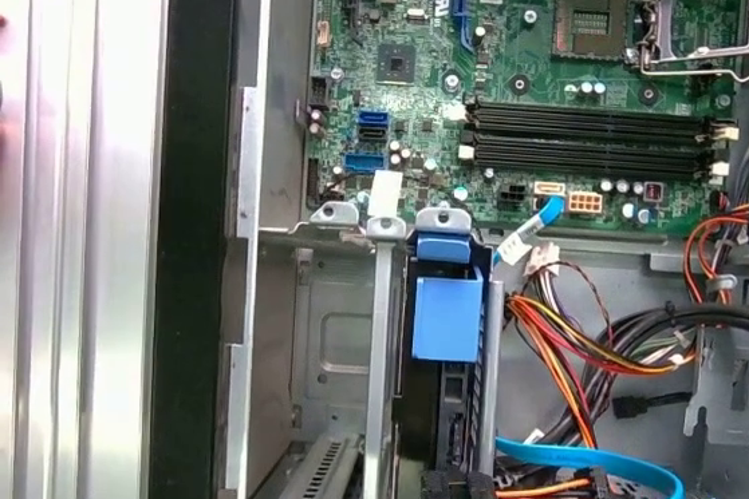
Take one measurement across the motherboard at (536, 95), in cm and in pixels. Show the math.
True span: about 24.4 cm
Endpoints: (310, 92), (732, 99)
Span in pixels = sqrt((732 - 310)^2 + (99 - 92)^2) = 422 px
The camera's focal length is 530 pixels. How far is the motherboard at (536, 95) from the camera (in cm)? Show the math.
Depth = focal length * true span / span in pixels = 530 * 24.4 / 422 = 30.6 cm
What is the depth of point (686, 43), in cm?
30.5
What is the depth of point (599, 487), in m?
0.162
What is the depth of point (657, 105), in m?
0.309
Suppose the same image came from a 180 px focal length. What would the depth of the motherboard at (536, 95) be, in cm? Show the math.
Depth = focal length * true span / span in pixels = 180 * 24.4 / 422 = 10.4 cm
